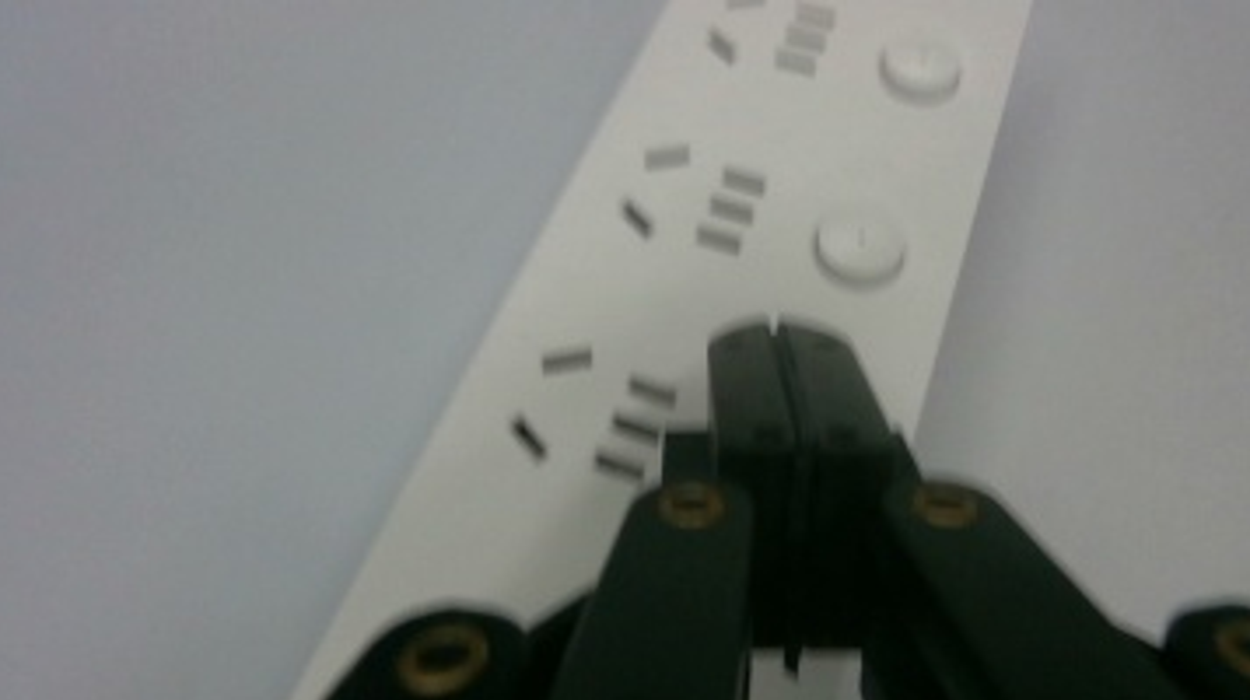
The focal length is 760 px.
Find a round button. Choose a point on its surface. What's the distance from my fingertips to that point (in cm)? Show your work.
Where the fingertips would meet: at (755, 387), depth ≈ 10.8 cm
Round button: at (919, 61), depth ≈ 14.2 cm
Forward = object depth - fingertip depth = 14.2 - 10.8 = 3.4 cm
Right of the fingertips ≈ 3.2 cm
Down from the fingertips ≈ -6.3 cm
Distance = √(forward² + right² + down²) = √(3.4² + 3.2² + (-6.3)²) = 7.8 cm
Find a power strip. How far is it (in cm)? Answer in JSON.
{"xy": [768, 197], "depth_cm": 13.2}
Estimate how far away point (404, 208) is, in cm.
16.9
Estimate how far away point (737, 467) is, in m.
0.08
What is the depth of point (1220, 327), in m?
0.15
